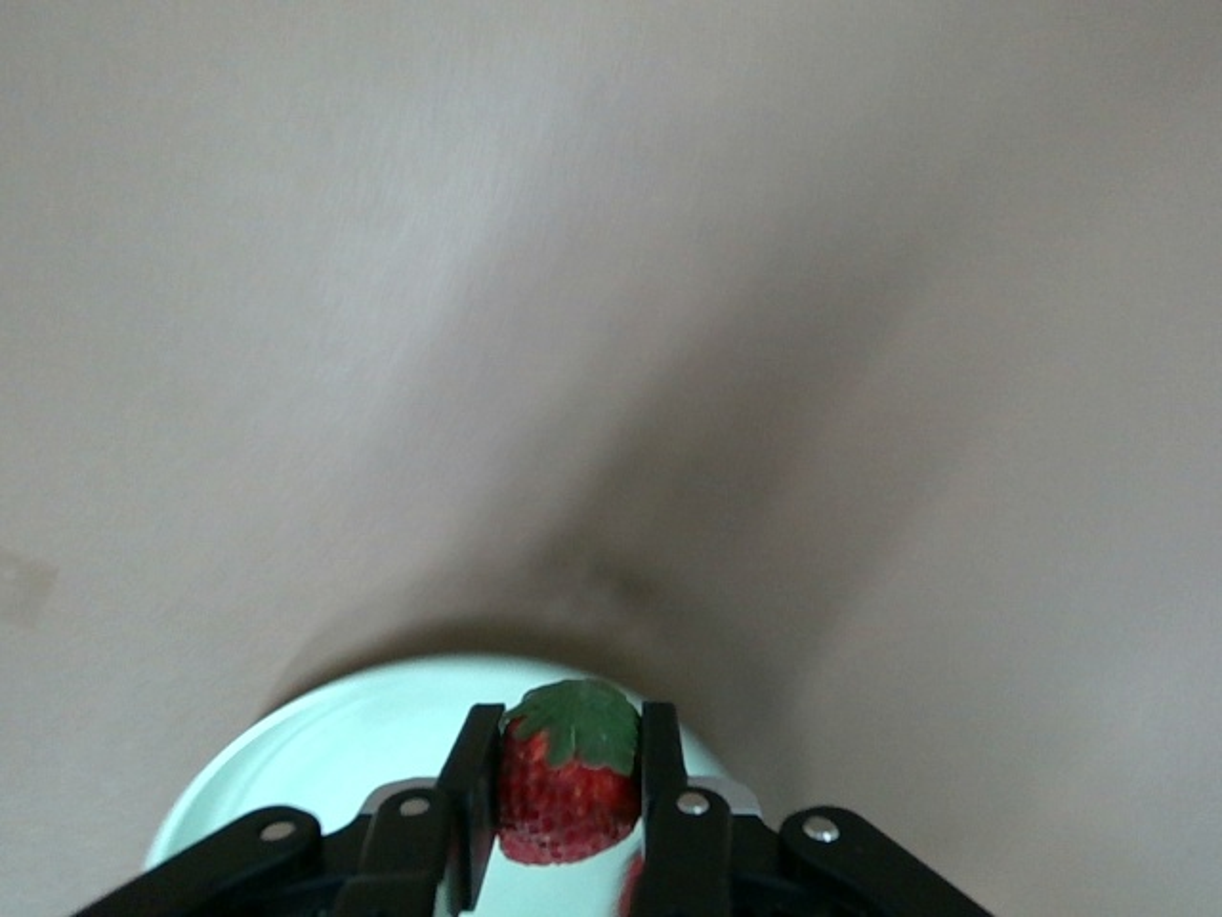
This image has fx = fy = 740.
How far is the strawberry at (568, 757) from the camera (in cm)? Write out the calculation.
Physical span ≈ 3.3 cm
Edges: (568, 681), (568, 862)
Span in pixels = 862 − 681 = 181 px
Depth = focal length × physical span ÷ span in pixels = 740 × 3.3 ÷ 181 = 13.5 cm
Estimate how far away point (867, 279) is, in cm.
22.6
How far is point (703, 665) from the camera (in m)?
0.251
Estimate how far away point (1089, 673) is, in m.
0.264
